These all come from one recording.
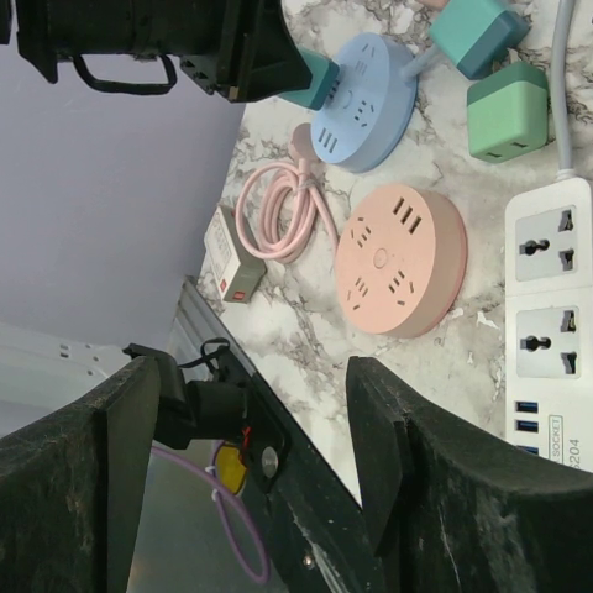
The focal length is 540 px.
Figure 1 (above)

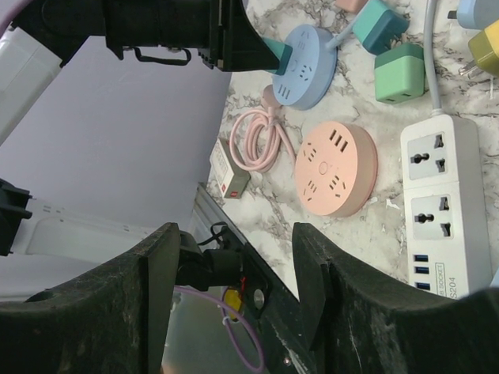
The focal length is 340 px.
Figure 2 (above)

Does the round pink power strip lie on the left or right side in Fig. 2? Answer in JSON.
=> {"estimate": "right"}
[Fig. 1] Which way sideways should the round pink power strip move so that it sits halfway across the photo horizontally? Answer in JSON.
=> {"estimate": "left"}
